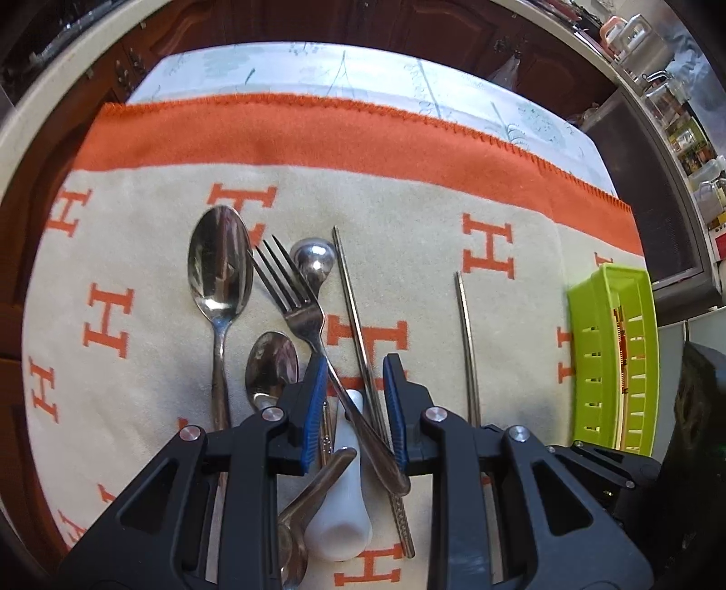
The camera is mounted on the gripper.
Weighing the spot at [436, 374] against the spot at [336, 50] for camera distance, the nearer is the spot at [436, 374].
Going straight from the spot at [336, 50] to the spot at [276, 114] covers 6 inches.
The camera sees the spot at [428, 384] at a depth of 6 inches.
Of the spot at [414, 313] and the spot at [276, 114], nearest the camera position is the spot at [414, 313].
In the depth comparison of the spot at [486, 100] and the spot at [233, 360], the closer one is the spot at [233, 360].
